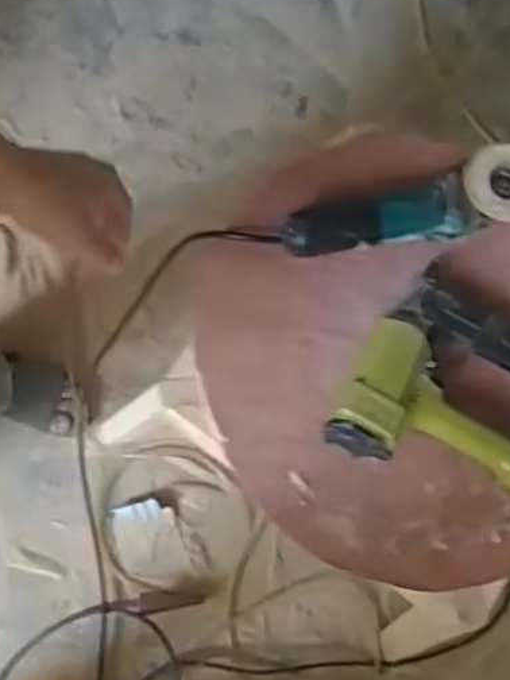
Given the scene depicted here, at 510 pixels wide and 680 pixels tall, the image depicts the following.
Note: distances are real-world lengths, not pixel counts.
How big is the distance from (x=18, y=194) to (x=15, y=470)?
83.2 centimetres

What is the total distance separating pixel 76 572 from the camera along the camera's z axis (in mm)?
1231

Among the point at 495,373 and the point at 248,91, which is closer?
the point at 495,373

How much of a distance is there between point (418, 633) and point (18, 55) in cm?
116.9

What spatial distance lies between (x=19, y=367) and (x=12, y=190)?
0.770 meters

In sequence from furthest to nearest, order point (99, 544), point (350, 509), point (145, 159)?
point (145, 159), point (99, 544), point (350, 509)

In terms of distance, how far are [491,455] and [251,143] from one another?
790 millimetres

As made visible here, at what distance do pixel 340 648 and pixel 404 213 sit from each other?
0.702m

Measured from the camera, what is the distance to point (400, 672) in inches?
49.21

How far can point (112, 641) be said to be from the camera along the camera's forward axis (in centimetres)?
121.5

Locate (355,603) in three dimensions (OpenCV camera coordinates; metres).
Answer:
(0.152, 0.407, 1.271)

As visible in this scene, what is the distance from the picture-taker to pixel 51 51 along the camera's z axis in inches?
55.59

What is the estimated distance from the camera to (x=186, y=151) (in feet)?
4.520

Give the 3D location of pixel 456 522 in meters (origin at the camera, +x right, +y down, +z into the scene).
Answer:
(0.223, 0.203, 0.923)

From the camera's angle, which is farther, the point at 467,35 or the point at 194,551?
the point at 467,35

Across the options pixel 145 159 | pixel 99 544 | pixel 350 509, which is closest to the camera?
pixel 350 509

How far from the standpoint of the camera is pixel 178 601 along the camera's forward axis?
1237 millimetres

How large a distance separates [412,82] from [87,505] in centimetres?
92.5

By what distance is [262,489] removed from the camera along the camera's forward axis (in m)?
0.903

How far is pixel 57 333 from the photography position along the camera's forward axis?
1241 millimetres

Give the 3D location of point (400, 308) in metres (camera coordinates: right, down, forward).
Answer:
(0.165, -0.038, 0.938)

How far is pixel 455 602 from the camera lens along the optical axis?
912 millimetres

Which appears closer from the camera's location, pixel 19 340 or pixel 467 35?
pixel 19 340
